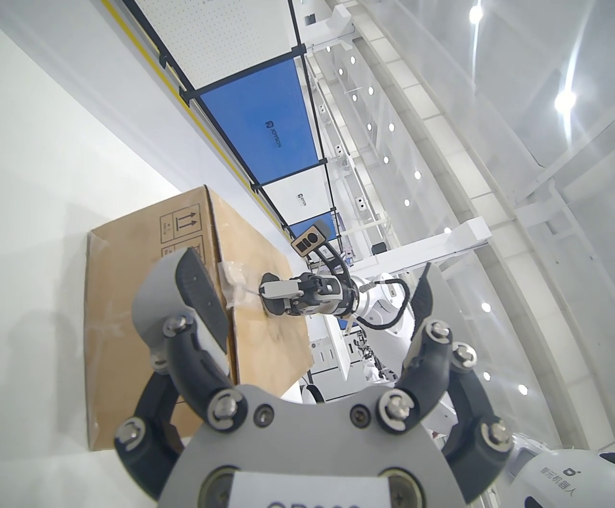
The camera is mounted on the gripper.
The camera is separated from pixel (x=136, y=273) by 237 mm.
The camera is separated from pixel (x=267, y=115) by 2436 mm.
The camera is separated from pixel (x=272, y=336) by 288 mm.
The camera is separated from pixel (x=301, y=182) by 3627 mm.
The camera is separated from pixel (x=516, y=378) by 4623 mm.
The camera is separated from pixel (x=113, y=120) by 1181 mm.
